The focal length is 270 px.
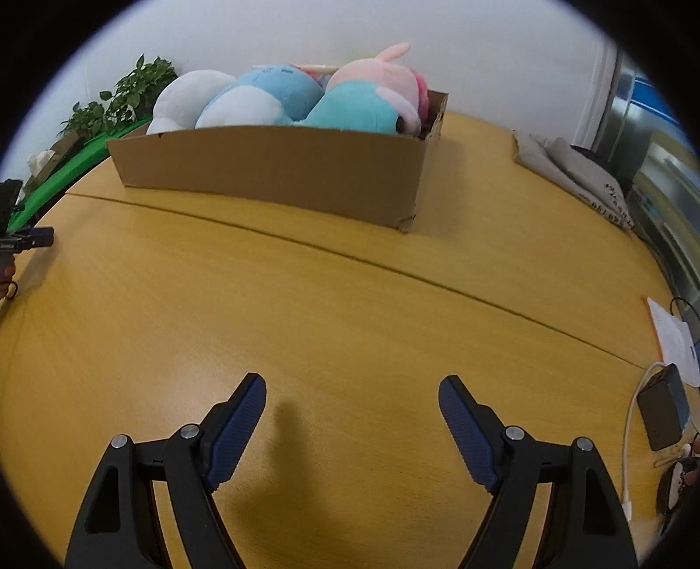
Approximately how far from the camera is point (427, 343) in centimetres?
15.9

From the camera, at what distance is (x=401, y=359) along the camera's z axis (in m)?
0.152

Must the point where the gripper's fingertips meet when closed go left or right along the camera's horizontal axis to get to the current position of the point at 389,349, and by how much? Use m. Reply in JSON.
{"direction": "right", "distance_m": 0.021}

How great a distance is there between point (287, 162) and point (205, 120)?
13.5cm

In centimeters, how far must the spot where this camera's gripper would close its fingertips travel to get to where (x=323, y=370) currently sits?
2.3

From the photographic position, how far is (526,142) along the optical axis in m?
0.416

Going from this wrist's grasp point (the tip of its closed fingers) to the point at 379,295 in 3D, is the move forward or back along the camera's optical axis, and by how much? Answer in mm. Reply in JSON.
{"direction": "forward", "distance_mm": 50}

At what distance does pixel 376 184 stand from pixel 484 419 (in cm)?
17.4

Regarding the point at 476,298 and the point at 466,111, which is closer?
the point at 476,298

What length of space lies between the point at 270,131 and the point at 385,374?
0.196 metres

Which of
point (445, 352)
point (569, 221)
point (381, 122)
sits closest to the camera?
point (445, 352)

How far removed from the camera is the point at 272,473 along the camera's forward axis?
4.30 inches

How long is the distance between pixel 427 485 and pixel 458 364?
0.073 m

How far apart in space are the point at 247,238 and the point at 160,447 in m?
0.180

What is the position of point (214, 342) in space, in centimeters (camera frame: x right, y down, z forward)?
(-8.5, 2.5, 15.0)

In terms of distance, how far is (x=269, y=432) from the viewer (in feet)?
0.400

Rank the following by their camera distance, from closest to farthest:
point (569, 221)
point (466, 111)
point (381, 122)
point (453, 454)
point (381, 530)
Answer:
1. point (381, 530)
2. point (453, 454)
3. point (381, 122)
4. point (569, 221)
5. point (466, 111)

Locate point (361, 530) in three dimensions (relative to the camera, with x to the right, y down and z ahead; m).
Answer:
(0.005, 0.108, 0.094)

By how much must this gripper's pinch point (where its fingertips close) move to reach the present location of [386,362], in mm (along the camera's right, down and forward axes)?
(19, -3, 21)

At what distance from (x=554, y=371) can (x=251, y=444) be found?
19.8 centimetres

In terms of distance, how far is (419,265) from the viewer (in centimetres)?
19.9

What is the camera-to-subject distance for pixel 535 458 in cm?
5.7

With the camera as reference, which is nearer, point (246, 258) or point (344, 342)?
point (344, 342)

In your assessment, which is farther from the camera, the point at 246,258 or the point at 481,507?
the point at 246,258

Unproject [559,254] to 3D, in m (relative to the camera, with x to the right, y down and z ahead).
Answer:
(0.228, -0.053, 0.227)

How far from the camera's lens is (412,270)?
7.63 inches

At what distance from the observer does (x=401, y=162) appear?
0.170m
